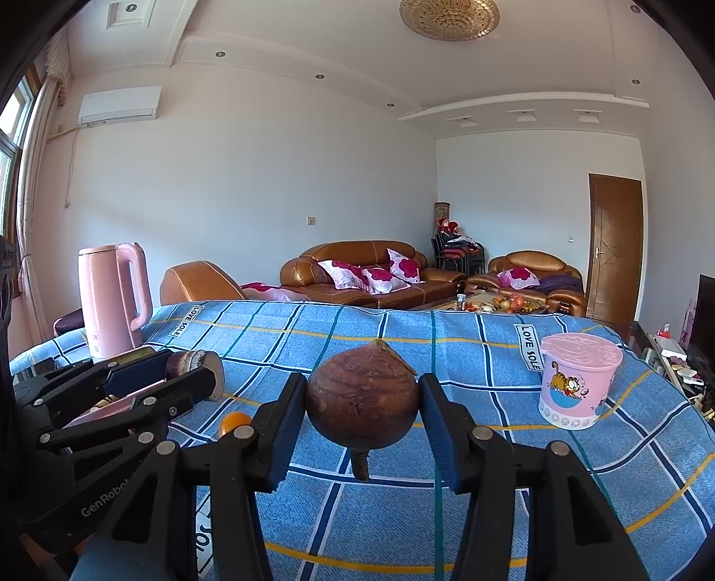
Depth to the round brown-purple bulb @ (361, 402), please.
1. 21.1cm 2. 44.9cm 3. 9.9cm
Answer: 3.
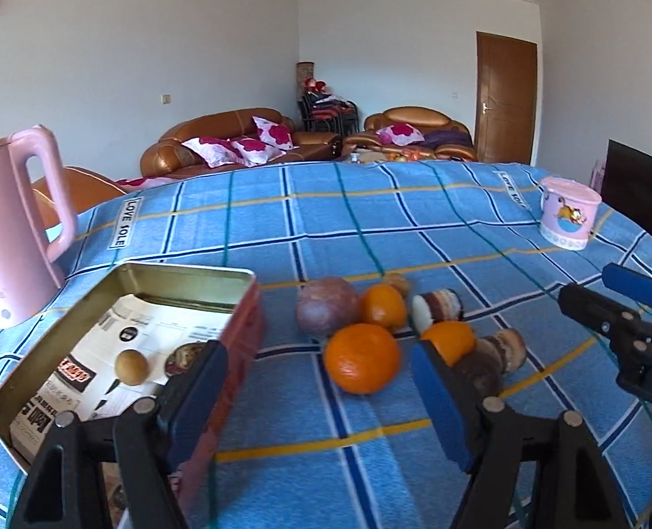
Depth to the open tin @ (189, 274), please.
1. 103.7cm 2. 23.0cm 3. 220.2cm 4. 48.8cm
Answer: 2.
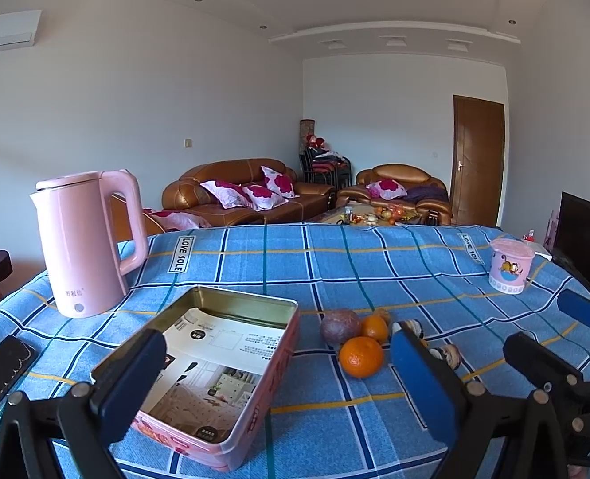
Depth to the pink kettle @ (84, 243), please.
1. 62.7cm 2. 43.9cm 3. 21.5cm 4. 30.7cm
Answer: 4.
